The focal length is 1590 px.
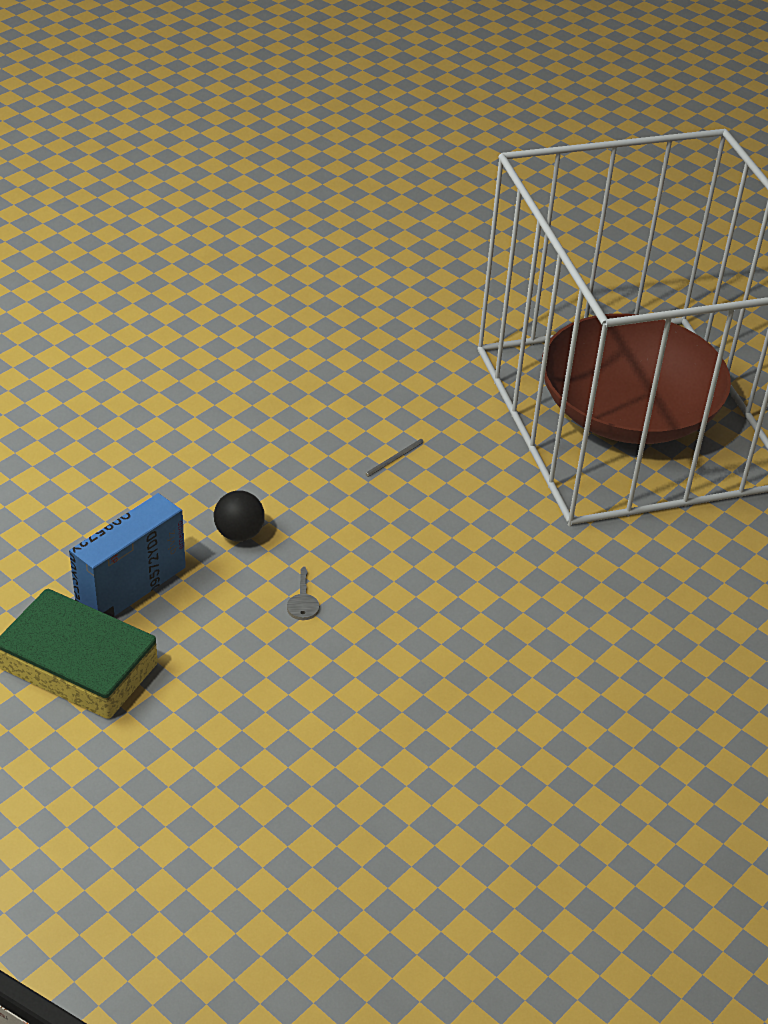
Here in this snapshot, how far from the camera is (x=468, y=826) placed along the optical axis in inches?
44.97

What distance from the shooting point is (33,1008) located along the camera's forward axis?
0.568 metres

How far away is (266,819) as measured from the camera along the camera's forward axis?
3.735ft

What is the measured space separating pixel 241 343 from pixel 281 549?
0.285 meters

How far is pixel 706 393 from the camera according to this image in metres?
1.483

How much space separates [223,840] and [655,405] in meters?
0.619

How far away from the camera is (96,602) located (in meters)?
1.245

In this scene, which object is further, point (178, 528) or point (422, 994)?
point (178, 528)

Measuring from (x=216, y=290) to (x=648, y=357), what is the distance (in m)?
0.435

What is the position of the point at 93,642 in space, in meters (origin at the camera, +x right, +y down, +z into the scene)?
(-0.221, 0.099, 1.211)

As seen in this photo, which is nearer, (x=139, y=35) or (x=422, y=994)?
(x=422, y=994)

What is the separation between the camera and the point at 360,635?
127.1 centimetres

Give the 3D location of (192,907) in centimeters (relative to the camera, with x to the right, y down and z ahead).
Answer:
(-13.0, 26.9, 108.3)

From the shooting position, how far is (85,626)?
48.14 inches

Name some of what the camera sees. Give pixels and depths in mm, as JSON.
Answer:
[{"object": "bowl", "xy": [635, 379], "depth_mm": 1520}, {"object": "key", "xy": [303, 601], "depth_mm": 1290}]

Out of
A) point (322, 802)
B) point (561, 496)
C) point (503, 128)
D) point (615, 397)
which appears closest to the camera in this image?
point (322, 802)

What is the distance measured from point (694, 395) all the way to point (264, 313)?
0.427 metres

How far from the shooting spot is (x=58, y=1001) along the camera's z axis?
3.373 ft
